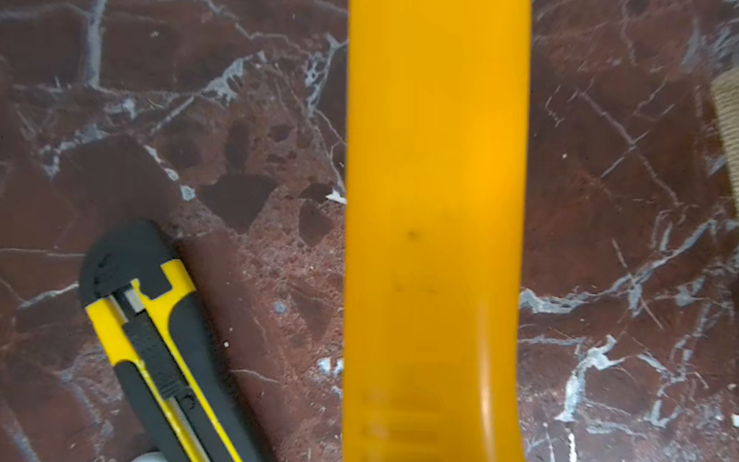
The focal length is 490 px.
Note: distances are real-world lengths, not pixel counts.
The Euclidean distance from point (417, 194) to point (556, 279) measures 0.158 metres.
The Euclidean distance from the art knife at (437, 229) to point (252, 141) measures 0.170 metres.
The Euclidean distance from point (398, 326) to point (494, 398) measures 0.018 metres.
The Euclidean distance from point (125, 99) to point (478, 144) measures 0.204 metres.
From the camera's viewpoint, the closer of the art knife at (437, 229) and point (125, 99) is the art knife at (437, 229).
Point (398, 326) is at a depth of 0.071 metres.
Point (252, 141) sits 0.226 metres from the camera.
